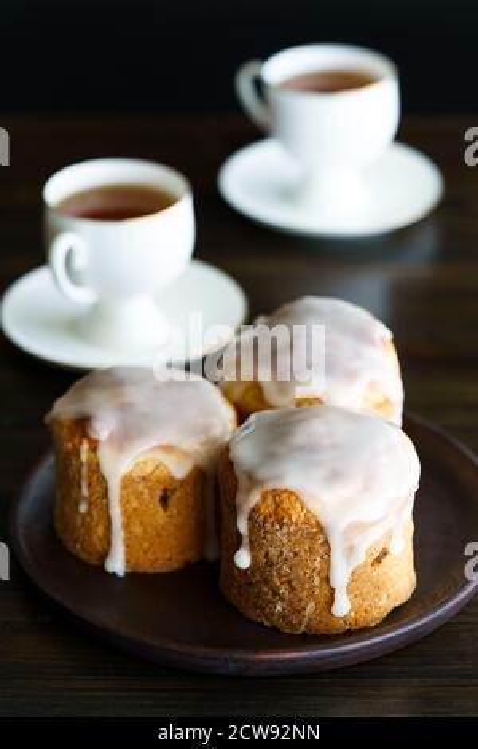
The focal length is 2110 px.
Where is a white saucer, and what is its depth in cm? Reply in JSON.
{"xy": [279, 180], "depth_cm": 128.8}
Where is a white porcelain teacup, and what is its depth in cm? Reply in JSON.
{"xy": [118, 250], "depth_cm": 108.9}
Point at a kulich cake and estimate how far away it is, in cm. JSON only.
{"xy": [317, 518], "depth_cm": 84.3}
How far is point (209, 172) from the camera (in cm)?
130.1
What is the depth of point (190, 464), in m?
0.891
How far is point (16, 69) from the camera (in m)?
1.619
